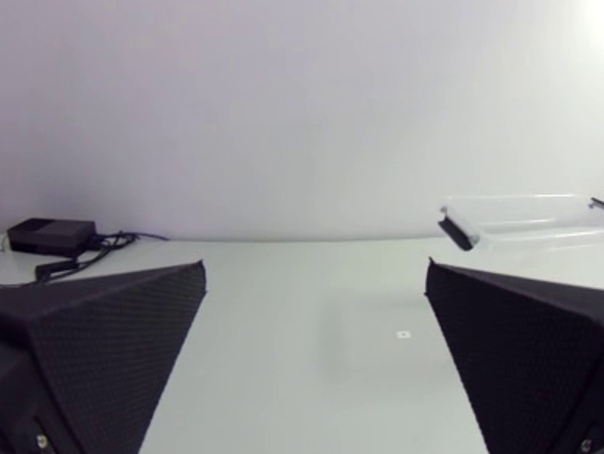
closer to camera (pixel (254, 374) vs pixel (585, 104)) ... Pixel (254, 374)
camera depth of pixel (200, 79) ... 71.3cm
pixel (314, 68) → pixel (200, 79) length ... 25.5cm
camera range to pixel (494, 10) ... 64.2cm
